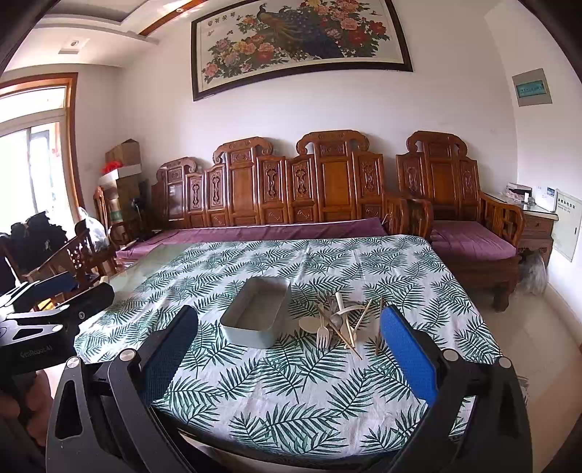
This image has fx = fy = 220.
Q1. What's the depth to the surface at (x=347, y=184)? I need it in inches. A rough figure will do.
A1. 58 inches

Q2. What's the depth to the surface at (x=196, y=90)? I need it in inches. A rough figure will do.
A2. 59 inches

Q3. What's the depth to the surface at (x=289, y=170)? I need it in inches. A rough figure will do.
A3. 61 inches

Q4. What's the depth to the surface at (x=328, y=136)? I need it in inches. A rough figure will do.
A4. 56 inches

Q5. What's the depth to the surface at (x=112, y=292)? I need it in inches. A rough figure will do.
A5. 5 inches

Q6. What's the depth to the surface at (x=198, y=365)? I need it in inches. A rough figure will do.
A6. 15 inches

